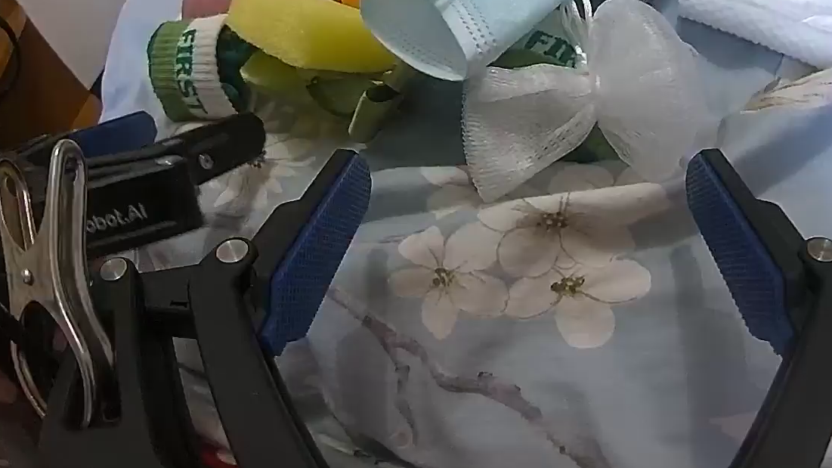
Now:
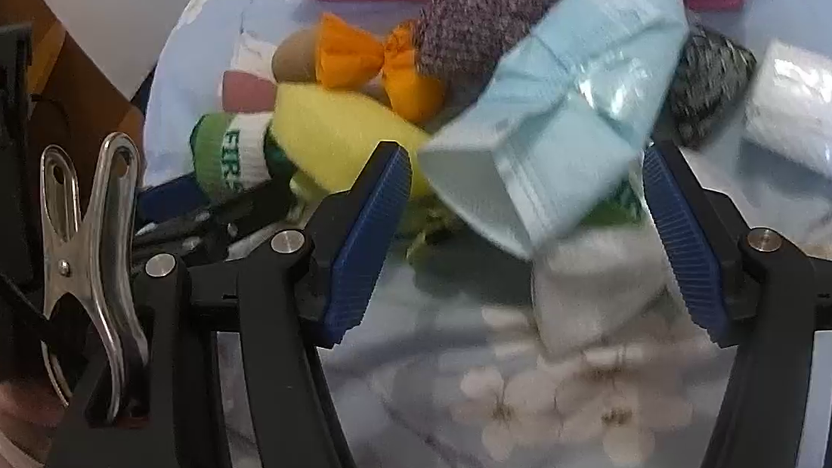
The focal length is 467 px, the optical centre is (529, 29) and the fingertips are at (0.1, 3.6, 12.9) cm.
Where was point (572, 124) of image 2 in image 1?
out of view
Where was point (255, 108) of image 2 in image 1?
[212, 12]
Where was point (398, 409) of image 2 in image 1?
[334, 286]
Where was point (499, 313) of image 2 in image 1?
[438, 171]
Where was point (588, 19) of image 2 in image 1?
out of view
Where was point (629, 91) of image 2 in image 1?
out of view
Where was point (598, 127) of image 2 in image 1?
out of view
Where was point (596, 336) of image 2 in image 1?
[533, 173]
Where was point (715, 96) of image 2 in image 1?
out of view
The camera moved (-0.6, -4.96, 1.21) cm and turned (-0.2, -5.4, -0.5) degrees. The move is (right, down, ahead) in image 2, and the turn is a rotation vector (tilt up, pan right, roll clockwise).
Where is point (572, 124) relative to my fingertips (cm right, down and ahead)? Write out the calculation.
Same point in image 1: out of view, so can't triangulate
Depth by eye ≈ 13.9 cm
Right of the camera = (x - centre x) * depth / focal length = (572 - 529) * 13.9 / 467 = 1.3 cm
Down from the camera = (y - centre y) * depth / focal length = (124 - 29) * 13.9 / 467 = 2.8 cm
Offset = (right, down, depth) - fingertips = (1.3, 2.8, 13.9) - (0.1, 3.6, 12.9) = (1.2, -0.8, 1.0) cm
If I closed now, would that point be between the fingertips? maybe
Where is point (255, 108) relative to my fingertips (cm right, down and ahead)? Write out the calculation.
Same point in image 1: (212, 12)
Lens distortion: too large to triangulate
Depth by eye ≈ 20.8 cm
Right of the camera ≈ -14.1 cm
Down from the camera ≈ 4.1 cm
Offset = (right, down, depth) - fingertips = (-14.1, 4.1, 20.8) - (0.1, 3.6, 12.9) = (-14.2, 0.5, 7.9) cm
If I closed now, would that point be between the fingertips? no
